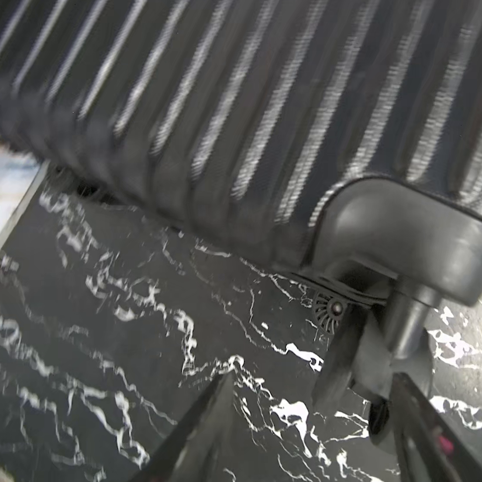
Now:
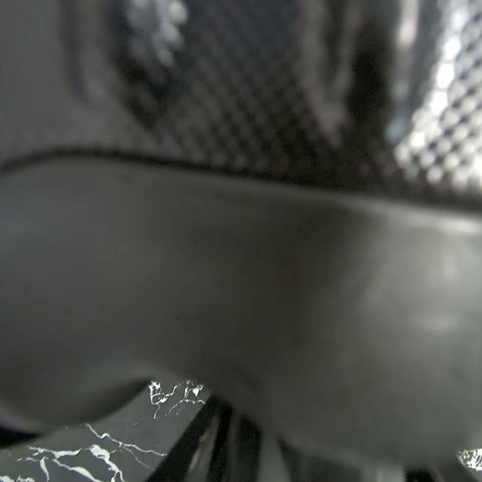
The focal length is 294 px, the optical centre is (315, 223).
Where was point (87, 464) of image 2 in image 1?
[106, 410]
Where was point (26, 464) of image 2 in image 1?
[56, 393]
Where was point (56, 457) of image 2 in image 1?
[84, 395]
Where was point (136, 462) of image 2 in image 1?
[148, 422]
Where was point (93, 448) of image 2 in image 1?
[118, 397]
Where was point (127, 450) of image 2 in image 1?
[145, 409]
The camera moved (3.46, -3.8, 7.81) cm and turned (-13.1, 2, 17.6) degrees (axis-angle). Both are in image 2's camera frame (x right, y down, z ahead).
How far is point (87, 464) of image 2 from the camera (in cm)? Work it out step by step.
In image 1: (106, 410)
Lens distortion: small, but non-square pixels can throw off triangulation
Depth: about 28.2 cm
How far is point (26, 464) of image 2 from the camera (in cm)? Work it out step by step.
In image 1: (56, 393)
Lens distortion: small, but non-square pixels can throw off triangulation
Depth: about 28.9 cm
